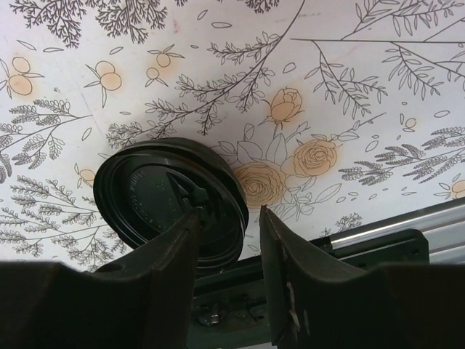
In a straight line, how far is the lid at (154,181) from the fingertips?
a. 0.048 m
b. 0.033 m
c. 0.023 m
a
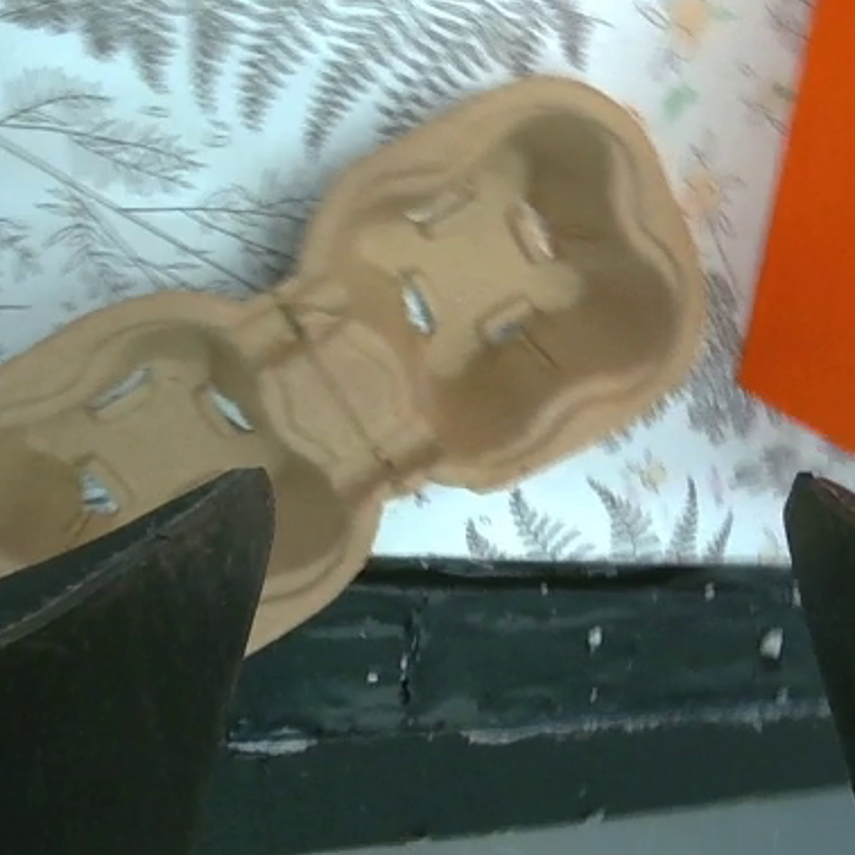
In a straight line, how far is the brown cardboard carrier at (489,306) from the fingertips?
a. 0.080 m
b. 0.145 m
b
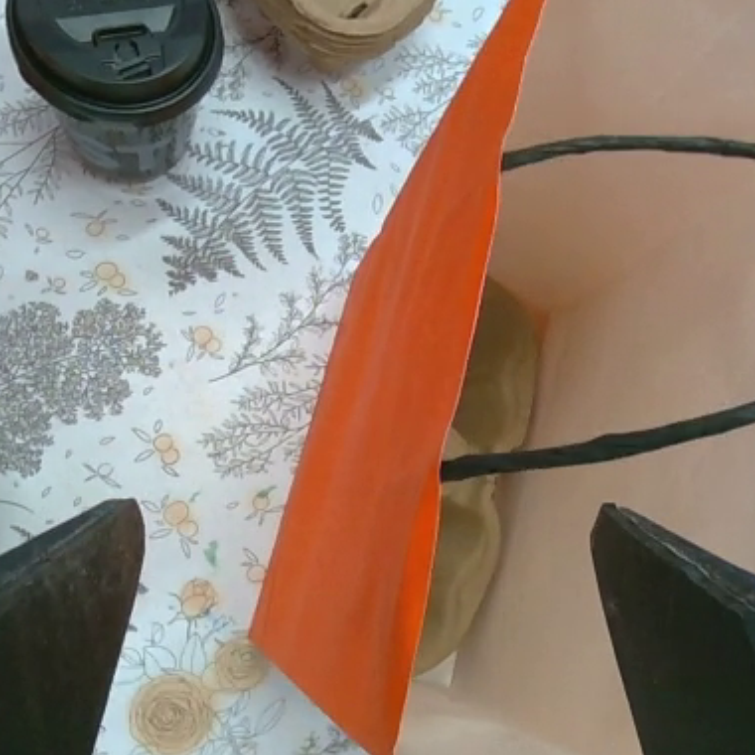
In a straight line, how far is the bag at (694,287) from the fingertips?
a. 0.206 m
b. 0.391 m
a
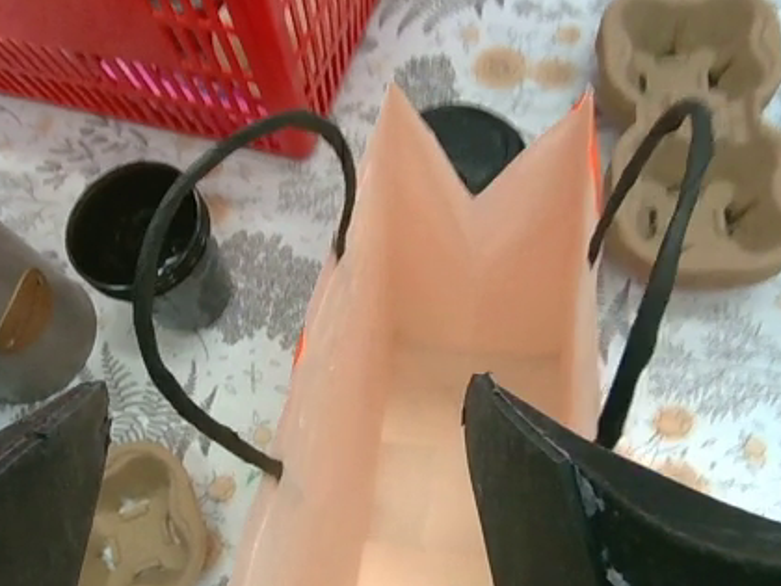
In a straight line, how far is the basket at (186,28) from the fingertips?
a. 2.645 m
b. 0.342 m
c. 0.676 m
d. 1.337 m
b
